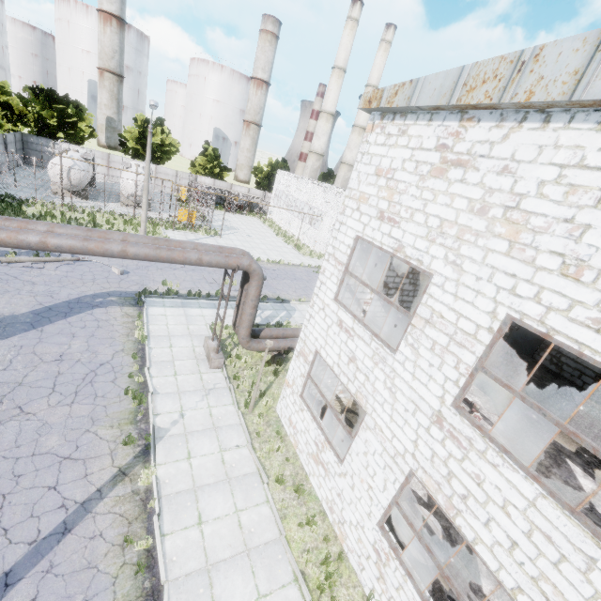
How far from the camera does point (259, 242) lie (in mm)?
35750

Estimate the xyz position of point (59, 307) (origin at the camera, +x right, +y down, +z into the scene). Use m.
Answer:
(-11.70, 0.34, 14.60)

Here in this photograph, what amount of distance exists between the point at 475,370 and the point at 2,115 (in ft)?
181

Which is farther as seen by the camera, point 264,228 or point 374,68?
point 374,68

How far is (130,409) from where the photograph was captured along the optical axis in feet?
34.7

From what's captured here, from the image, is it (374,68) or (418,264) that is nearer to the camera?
(418,264)

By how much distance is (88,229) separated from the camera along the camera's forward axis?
1013cm

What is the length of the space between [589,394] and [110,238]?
1798 centimetres

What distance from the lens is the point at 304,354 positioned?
10.7 metres

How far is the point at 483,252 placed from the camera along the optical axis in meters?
5.51

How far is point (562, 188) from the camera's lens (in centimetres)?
454

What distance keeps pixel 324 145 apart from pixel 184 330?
46.5 metres

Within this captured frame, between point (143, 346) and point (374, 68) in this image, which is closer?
point (143, 346)

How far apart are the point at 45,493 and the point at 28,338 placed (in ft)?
23.9

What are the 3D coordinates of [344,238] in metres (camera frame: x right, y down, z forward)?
(1.31, -1.88, 9.05)

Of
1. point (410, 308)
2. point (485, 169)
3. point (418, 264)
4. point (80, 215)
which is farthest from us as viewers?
point (80, 215)

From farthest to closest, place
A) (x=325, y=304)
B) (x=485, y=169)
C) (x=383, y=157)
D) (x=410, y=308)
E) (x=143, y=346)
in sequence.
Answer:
(x=143, y=346), (x=410, y=308), (x=325, y=304), (x=383, y=157), (x=485, y=169)

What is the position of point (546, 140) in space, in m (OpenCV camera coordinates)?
(3.88, -2.53, 4.75)

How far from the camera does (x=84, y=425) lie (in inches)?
378

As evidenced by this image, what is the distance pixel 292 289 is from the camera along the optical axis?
25109 mm

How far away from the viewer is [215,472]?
9.41m

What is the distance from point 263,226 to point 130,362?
34417mm

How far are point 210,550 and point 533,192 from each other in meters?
10.4
